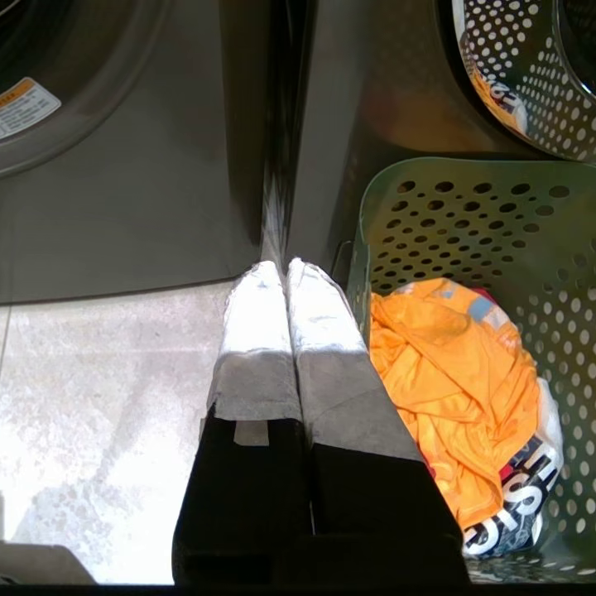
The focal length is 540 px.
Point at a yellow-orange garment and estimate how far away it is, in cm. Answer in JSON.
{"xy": [453, 361], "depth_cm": 62.2}
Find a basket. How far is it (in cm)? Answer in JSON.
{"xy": [537, 230], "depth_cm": 60.4}
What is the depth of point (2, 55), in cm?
46.8
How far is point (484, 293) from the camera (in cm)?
70.8
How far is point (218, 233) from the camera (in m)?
0.697
